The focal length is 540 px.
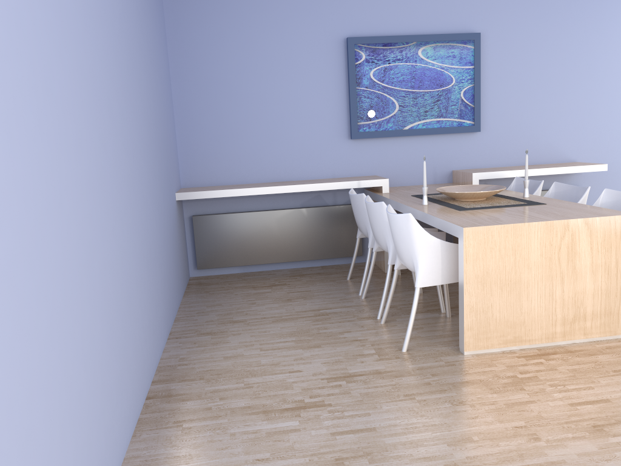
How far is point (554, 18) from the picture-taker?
5.11 m

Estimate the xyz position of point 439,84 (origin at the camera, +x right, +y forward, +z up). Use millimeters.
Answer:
(1198, 5001, 1379)

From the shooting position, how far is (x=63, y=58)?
5.91 ft

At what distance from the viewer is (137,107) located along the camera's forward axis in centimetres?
307

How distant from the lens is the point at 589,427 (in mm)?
2212

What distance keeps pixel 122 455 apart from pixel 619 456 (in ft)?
6.29

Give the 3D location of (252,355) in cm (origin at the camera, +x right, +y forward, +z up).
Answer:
(-34, 314, -72)

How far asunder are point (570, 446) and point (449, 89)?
12.0 feet

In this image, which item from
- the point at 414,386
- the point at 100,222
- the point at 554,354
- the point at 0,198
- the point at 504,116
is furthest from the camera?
the point at 504,116

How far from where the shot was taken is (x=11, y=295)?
4.18 feet

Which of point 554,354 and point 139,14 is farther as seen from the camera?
point 139,14

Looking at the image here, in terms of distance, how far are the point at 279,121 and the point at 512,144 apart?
7.49 ft

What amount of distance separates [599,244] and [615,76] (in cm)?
313

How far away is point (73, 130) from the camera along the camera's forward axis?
6.09 feet

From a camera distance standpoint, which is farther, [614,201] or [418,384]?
[614,201]

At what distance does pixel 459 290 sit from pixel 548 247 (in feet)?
1.74

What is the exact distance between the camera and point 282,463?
6.85 feet

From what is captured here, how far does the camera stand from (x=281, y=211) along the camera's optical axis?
16.4 ft

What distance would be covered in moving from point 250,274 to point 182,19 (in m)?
2.34

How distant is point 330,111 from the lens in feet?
16.3

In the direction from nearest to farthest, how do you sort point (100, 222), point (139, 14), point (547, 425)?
point (100, 222) → point (547, 425) → point (139, 14)

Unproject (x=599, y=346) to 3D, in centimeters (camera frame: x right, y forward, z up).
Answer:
(161, 300, -63)

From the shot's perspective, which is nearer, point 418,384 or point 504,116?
point 418,384
